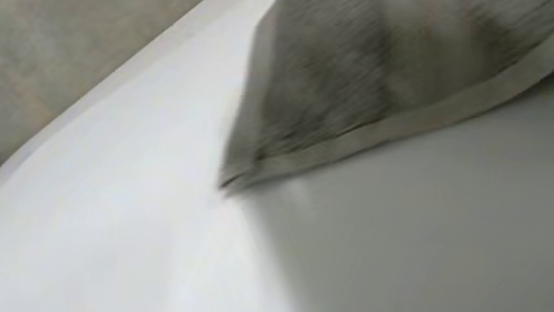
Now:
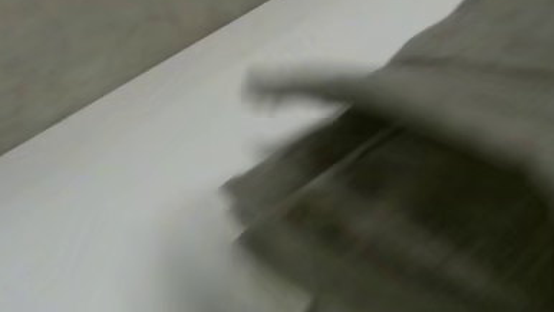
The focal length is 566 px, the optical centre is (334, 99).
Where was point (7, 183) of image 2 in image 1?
[229, 2]
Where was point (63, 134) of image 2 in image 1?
out of view
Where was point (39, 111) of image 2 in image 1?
out of view
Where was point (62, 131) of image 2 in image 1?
out of view
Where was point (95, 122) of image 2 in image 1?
out of view
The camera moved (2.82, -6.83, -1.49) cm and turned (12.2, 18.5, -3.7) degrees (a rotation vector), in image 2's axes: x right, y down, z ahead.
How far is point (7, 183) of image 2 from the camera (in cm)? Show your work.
Same point in image 1: (229, 2)
Lens distortion: small
With the camera's turn undone = (229, 2) rotated by (-12.2, -18.5, 3.7) degrees = (27, 107)
Disparity in y = 107 - 183 = -76 px
Pixels from centre = 107 - 99 = 8 px
Depth = (focal length * move down - pixels from centre * move ahead) / disparity = (566 * (-6.83) - 8 * (-1.49)) / (-76) = (-3865.78 - (-11.92)) / (-76) = -3853.86 / (-76) = 50.7 cm
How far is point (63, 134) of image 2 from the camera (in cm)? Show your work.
Same point in image 1: out of view, so can't triangulate
Depth by eye ~ 55.4 cm
